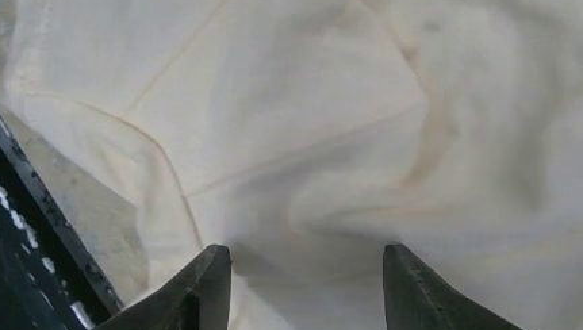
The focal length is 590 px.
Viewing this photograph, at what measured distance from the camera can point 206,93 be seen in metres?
0.161

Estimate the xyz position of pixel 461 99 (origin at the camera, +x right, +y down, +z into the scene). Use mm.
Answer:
(41, -16, 140)

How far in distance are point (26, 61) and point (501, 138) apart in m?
0.134

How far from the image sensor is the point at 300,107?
0.504 feet

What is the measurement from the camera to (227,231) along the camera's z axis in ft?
0.560

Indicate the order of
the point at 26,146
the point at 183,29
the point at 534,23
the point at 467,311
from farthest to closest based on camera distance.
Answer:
the point at 26,146 → the point at 183,29 → the point at 534,23 → the point at 467,311

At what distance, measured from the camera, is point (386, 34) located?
14.1cm

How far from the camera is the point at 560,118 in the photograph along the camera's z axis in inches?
5.31

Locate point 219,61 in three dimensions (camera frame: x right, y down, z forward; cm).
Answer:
(-1.9, -2.7, 15.7)

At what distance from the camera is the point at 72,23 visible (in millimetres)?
167

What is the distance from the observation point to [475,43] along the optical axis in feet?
0.446

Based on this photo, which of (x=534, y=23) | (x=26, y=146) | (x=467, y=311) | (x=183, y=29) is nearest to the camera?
(x=467, y=311)

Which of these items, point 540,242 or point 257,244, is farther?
point 257,244

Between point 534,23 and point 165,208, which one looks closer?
point 534,23

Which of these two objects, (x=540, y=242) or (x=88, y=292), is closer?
(x=540, y=242)

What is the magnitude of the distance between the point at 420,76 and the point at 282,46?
0.035 metres

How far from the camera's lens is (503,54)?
13.5cm

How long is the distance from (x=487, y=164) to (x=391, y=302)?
4.3 centimetres

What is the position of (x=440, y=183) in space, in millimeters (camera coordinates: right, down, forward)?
(38, 5, 147)

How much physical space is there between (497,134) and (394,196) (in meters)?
0.030

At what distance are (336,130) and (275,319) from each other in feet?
0.206

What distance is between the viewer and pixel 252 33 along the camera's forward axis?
152mm

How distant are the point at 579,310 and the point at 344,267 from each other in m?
0.062
